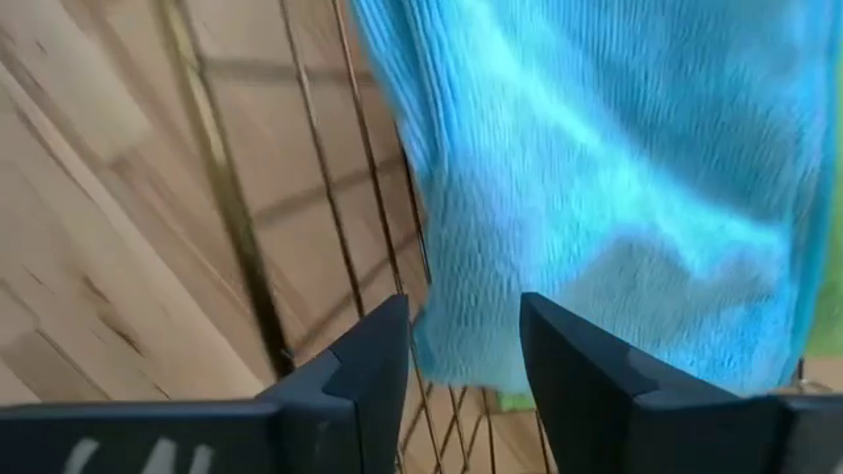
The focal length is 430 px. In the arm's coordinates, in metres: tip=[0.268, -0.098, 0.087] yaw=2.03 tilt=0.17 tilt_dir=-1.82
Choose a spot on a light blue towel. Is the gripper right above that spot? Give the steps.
Light blue towel: pixel (606, 171)
Where the gripper would land: (470, 268)
Offset right in the picture ≈ 0.048 m
Offset up in the picture ≈ 0.030 m
Picture right, in the arm's axes = (cos(yaw), sin(yaw)) = (cos(2.03), sin(2.03)) = (-0.443, 0.896)
Picture up, in the arm's axes = (-sin(yaw), cos(yaw)) = (-0.896, -0.443)
Move = offset right × picture right + offset up × picture up = 0.048 × (-0.443, 0.896) + 0.030 × (-0.896, -0.443) = (-0.048, 0.030) m
New position = tip + move = (0.268, -0.098) + (-0.048, 0.030) = (0.220, -0.068) m
Length of the move = √((-0.048)² + 0.030²) = 0.057 m
Lined up (within 0.02 m)? 0.057 ≥ 0.02, so no
